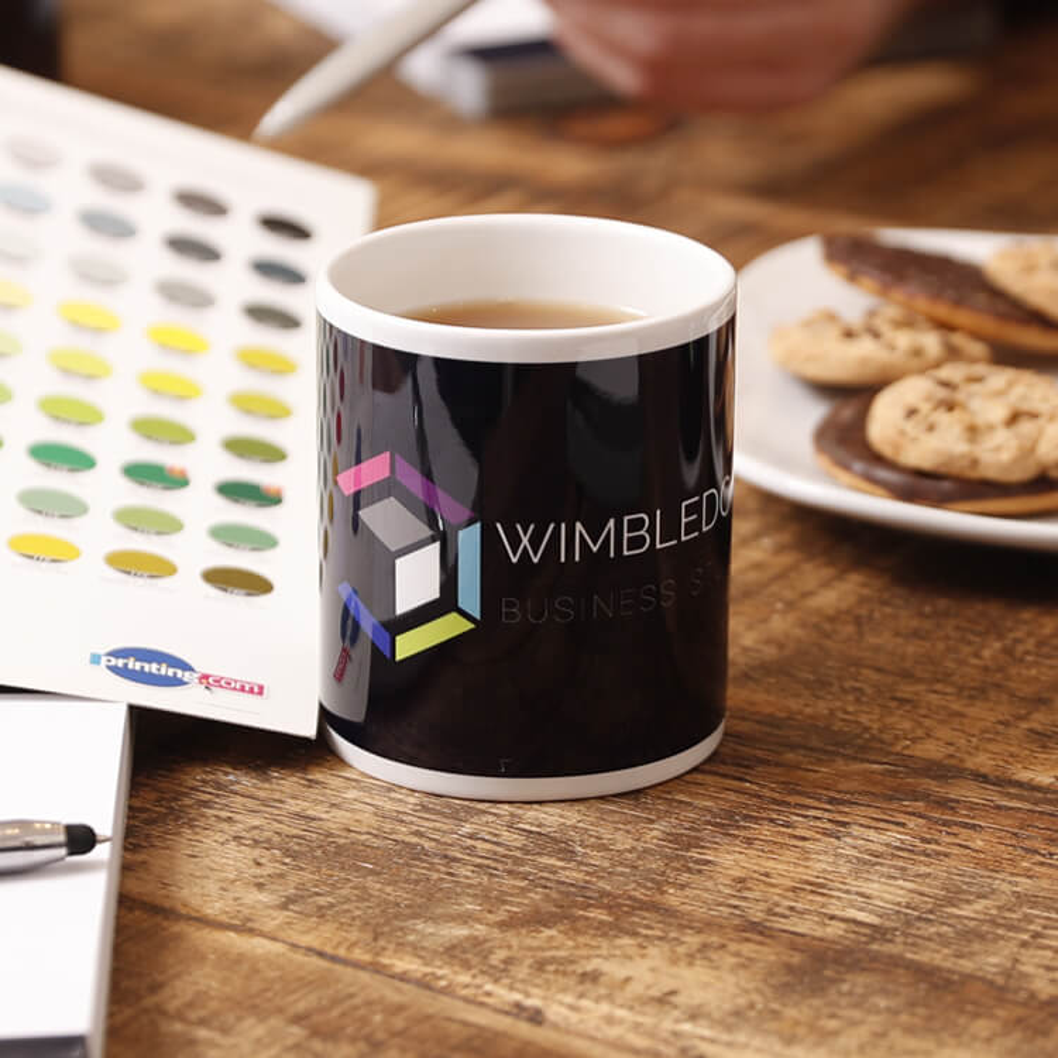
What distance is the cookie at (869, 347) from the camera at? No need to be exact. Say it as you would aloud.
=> six hundred fifty-five millimetres
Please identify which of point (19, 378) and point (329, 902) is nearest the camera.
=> point (329, 902)
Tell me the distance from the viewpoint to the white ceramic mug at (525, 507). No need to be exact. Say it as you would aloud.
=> four hundred eighty-eight millimetres
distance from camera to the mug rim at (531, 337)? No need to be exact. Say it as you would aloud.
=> four hundred seventy-six millimetres
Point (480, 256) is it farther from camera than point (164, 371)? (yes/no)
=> no
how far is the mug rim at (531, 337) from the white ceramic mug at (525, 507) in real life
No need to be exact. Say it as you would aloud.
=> thirty-three millimetres
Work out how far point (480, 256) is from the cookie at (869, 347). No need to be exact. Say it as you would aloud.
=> one hundred fifty-five millimetres
